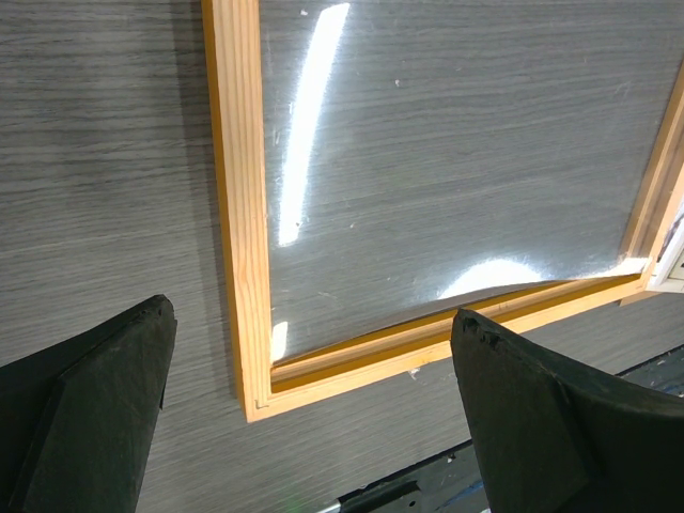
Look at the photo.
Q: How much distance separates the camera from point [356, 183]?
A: 23.6 cm
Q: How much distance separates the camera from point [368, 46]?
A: 20.9 cm
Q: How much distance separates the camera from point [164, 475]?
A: 25.5 cm
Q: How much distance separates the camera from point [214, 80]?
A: 17.4 cm
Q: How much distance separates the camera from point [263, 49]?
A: 18.8 cm
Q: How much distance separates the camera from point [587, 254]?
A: 35.9 cm
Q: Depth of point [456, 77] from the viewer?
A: 23.9 cm
